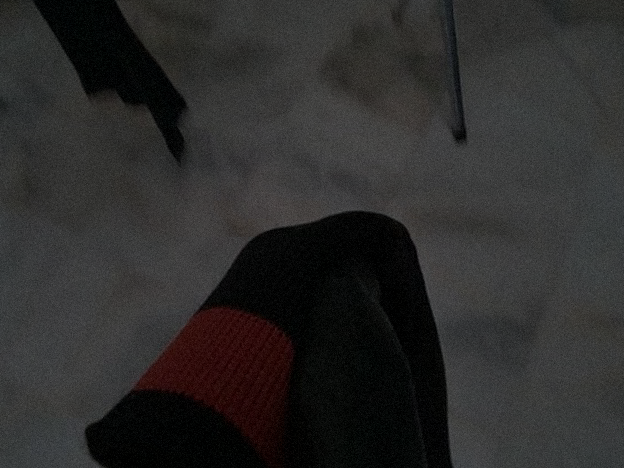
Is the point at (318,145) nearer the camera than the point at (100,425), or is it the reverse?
The point at (100,425)

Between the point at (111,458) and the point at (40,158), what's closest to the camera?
The point at (111,458)

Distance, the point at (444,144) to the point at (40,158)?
87.9 centimeters

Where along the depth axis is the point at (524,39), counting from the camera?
101.4 centimeters

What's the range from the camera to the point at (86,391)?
75.0 centimeters

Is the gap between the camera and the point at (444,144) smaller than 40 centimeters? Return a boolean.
False

